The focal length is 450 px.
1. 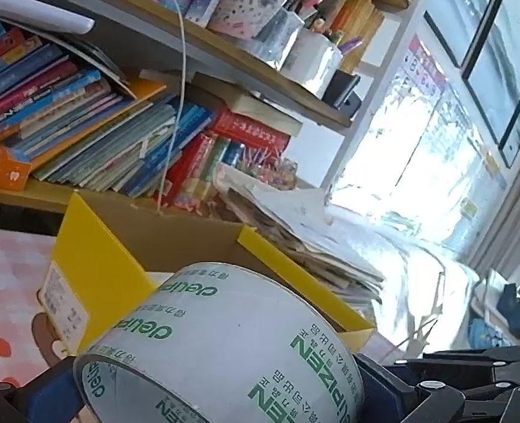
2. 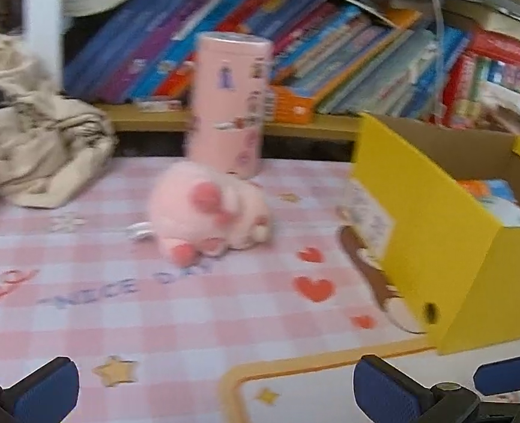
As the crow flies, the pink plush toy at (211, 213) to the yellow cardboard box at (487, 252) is 21 cm.
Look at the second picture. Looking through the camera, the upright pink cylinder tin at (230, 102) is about 47 cm away.
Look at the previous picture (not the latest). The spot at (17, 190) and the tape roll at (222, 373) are 51 cm apart.
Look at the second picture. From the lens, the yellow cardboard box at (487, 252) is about 27 cm away.
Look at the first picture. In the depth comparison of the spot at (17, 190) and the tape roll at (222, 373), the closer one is the tape roll at (222, 373).
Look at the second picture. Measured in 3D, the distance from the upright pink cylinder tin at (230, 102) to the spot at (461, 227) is 28 cm.
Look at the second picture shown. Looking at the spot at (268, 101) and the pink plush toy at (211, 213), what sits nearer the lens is the pink plush toy at (211, 213).
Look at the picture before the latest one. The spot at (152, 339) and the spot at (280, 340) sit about 3 cm from each other.
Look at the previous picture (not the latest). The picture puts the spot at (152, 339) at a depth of 10 cm.
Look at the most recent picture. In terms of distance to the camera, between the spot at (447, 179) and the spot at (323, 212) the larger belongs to the spot at (323, 212).
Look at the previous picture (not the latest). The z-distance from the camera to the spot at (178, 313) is 10 cm.
